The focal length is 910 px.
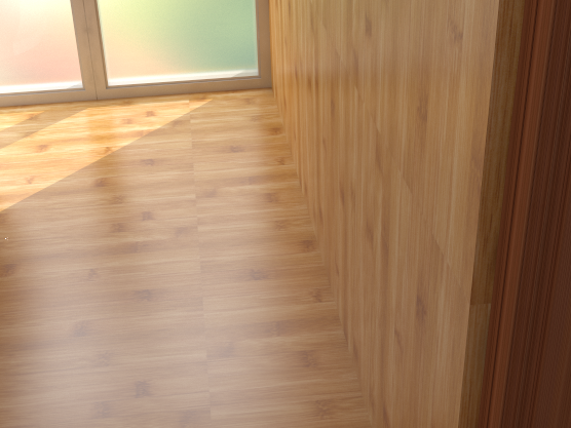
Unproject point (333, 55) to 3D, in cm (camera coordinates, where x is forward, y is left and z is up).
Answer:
(204, -10, 35)

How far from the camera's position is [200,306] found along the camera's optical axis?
2304 millimetres

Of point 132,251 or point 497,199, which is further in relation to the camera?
point 132,251

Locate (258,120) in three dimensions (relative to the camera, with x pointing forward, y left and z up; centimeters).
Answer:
(339, 10, 34)

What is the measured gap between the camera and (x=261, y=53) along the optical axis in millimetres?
3623

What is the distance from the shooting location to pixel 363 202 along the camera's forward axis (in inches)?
70.9

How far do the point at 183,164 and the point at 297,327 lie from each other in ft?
3.38

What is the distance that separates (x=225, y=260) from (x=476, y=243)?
1.49 m

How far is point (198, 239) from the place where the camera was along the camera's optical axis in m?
2.61

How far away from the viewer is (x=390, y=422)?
1674 mm

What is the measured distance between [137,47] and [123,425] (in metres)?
2.03

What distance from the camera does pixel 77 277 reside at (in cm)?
244

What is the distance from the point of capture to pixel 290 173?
298 cm

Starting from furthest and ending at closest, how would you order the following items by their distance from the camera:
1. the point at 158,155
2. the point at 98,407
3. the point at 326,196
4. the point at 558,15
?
the point at 158,155, the point at 326,196, the point at 98,407, the point at 558,15

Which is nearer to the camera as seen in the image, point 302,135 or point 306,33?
point 306,33

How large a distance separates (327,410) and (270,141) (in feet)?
4.77

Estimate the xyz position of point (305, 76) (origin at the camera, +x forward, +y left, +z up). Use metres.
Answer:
(2.56, -0.05, 0.38)

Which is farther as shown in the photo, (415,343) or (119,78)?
(119,78)

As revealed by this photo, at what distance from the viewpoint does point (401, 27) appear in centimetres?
138

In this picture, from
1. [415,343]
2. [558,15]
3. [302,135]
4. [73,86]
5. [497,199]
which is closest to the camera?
[558,15]

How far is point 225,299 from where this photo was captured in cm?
233

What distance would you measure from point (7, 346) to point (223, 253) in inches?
25.8

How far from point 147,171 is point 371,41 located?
5.08 ft
